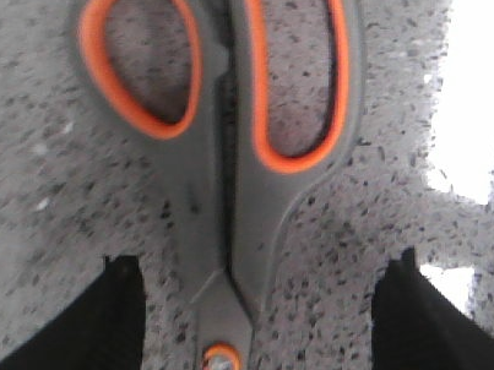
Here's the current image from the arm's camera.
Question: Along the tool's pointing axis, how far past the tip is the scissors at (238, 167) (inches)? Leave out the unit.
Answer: 1.9

